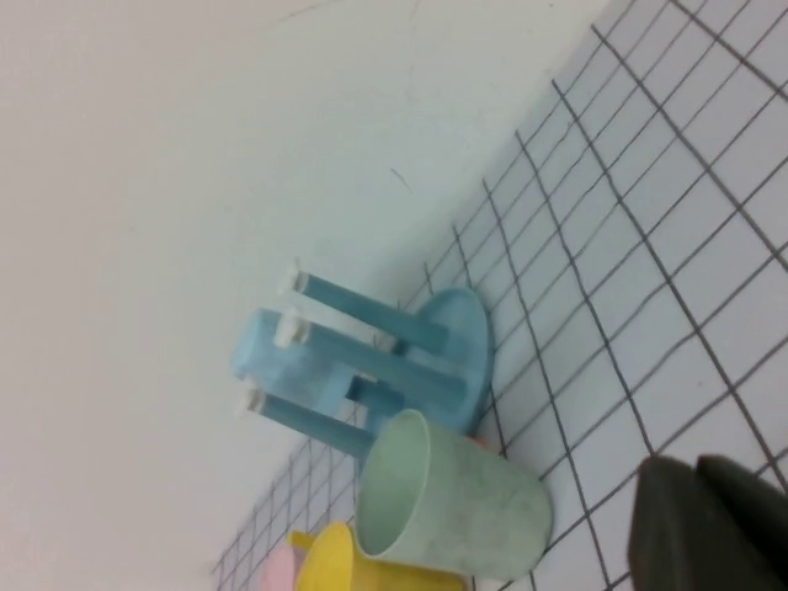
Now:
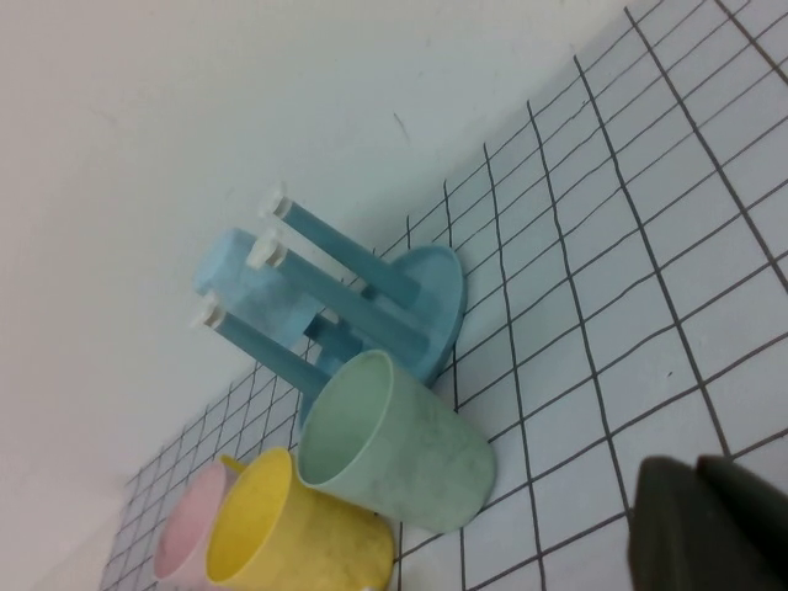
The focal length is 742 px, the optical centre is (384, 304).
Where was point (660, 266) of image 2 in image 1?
[670, 275]
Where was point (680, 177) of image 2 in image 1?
[673, 183]
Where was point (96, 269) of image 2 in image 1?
[142, 372]
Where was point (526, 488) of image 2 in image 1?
[584, 521]
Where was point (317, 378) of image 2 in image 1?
[366, 441]
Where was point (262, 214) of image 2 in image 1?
[282, 292]
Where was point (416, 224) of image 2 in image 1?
[434, 268]
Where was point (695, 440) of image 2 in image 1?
[735, 446]
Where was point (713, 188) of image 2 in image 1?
[706, 189]
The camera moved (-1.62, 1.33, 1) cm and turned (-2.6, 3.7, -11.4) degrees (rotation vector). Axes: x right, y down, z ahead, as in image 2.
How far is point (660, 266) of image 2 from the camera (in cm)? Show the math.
In image 1: (670, 275)
Lens distortion: small
With the camera's turn undone = (670, 275) rotated by (2.6, -3.7, 11.4) degrees = (620, 294)
Parallax in x = 620 - 660 = -40 px
Pixels from centre = 620 - 384 = 236 px
Depth = (focal length · move right - pixels from centre · move ahead) / parallax = (742 · (-1.62) - 236 · 1) / (-40) = (-1202.04 - 236) / (-40) = -1438.04 / (-40) = 36.0 cm
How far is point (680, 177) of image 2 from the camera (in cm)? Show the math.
In image 1: (673, 183)
Lens distortion: small
With the camera's turn undone = (673, 183) rotated by (2.6, -3.7, 11.4) degrees = (642, 206)
Parallax in x = 642 - 680 = -38 px
Pixels from centre = 642 - 384 = 258 px
Depth = (focal length · move right - pixels from centre · move ahead) / parallax = (742 · (-1.62) - 258 · 1) / (-38) = (-1202.04 - 258) / (-38) = -1460.04 / (-38) = 38.4 cm
